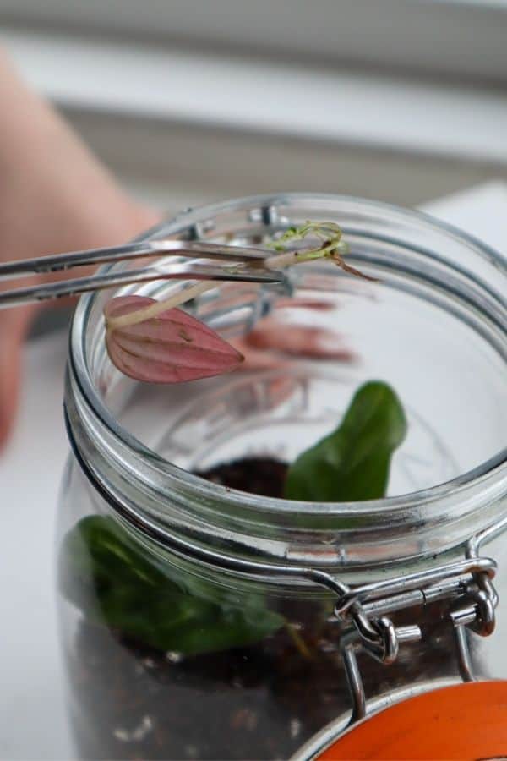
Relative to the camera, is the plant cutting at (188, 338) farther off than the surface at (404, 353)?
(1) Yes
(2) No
2
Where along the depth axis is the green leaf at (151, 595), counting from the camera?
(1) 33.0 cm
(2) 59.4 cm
1
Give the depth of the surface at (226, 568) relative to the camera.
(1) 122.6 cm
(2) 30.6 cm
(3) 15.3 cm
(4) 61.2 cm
2
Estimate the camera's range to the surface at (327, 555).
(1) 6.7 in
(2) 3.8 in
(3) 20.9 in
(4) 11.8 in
4
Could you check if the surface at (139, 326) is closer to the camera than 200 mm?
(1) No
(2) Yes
1
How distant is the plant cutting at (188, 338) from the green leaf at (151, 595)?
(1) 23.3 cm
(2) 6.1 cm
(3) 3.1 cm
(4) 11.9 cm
2
